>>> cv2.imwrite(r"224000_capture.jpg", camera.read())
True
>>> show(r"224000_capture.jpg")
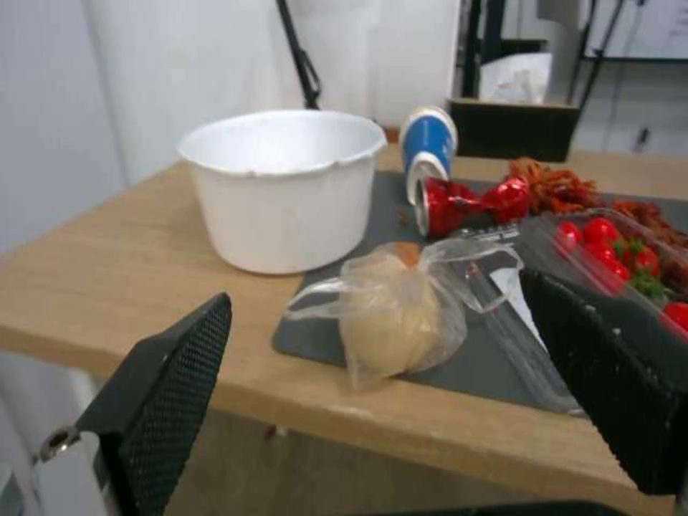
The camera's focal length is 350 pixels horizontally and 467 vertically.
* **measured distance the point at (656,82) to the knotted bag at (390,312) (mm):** 2942
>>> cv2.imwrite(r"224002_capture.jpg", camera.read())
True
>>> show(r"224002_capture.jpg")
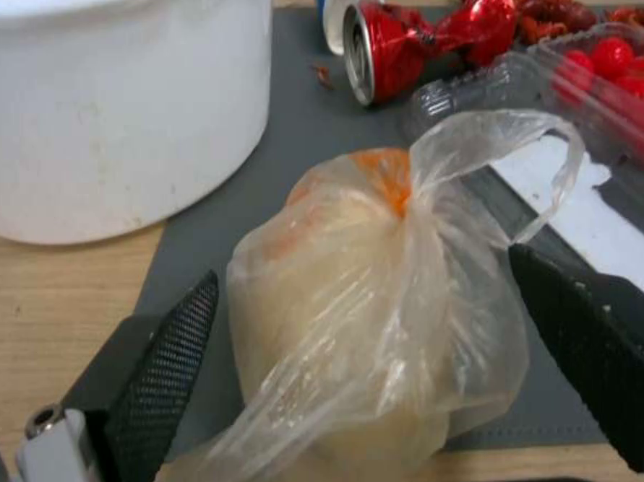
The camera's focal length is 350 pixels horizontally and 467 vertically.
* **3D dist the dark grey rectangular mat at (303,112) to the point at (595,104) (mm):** 196
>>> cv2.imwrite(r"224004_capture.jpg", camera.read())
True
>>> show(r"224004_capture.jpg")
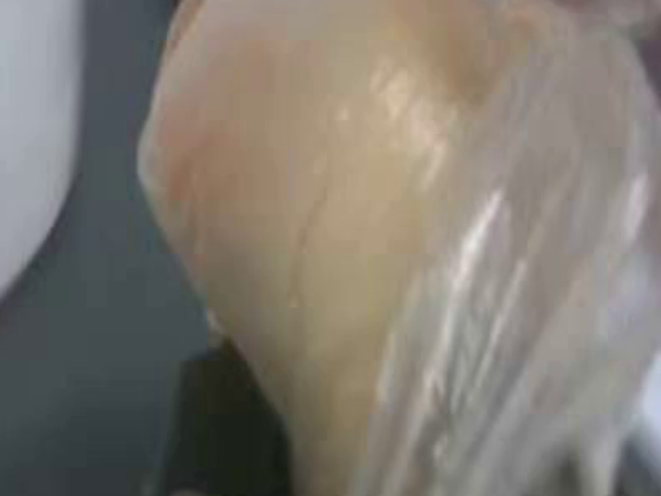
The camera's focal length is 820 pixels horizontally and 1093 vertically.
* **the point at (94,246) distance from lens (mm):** 256
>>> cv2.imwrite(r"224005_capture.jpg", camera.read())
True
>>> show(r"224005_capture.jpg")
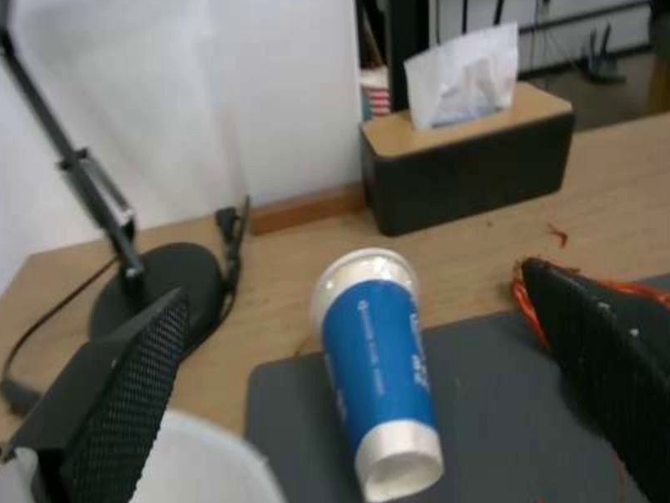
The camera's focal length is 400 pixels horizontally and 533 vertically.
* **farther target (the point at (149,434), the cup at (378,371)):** cup at (378,371)
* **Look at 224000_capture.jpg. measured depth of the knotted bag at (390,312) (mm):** 236
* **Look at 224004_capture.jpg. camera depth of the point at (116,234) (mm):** 260
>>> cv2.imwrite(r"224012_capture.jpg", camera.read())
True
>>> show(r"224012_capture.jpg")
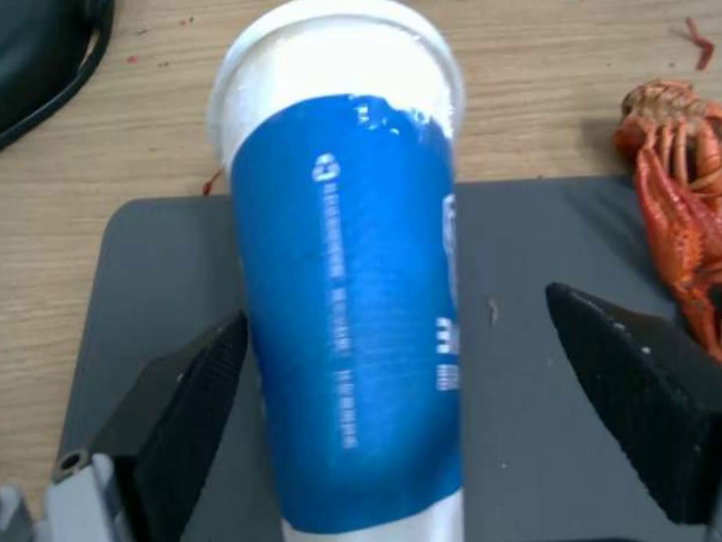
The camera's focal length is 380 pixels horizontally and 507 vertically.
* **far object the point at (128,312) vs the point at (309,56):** point at (128,312)
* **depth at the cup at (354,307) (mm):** 99
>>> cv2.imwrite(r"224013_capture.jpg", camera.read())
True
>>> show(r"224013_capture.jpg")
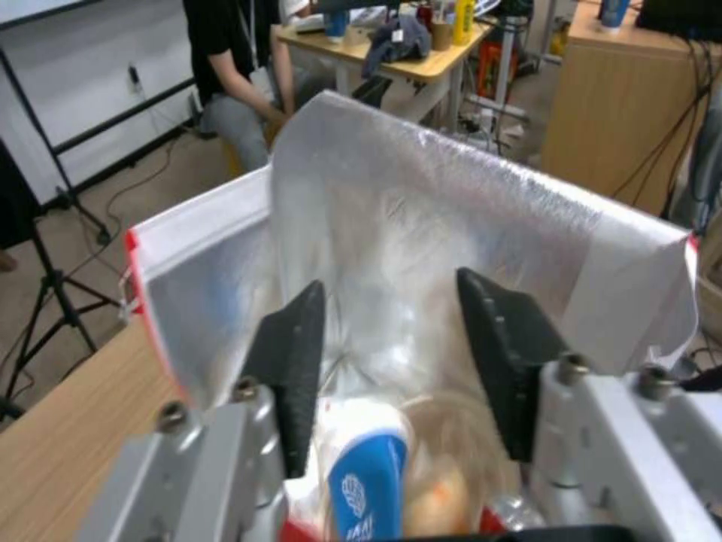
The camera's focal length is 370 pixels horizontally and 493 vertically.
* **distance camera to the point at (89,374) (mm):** 549
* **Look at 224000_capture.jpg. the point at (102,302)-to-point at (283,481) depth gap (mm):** 719
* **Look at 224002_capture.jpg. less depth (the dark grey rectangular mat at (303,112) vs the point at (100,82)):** point at (100,82)
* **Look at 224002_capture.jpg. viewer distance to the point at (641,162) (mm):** 196
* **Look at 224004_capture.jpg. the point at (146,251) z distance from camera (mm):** 257
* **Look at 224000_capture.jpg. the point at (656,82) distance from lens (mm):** 2213
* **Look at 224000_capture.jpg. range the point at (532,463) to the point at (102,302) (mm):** 402
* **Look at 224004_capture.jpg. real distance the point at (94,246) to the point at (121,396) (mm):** 53
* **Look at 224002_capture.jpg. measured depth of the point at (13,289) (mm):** 182
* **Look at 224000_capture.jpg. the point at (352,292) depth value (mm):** 241
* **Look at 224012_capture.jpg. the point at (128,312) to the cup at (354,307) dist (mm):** 132
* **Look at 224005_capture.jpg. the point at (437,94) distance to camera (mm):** 462
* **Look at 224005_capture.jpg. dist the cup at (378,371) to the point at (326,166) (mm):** 291
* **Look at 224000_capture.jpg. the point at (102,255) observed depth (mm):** 423
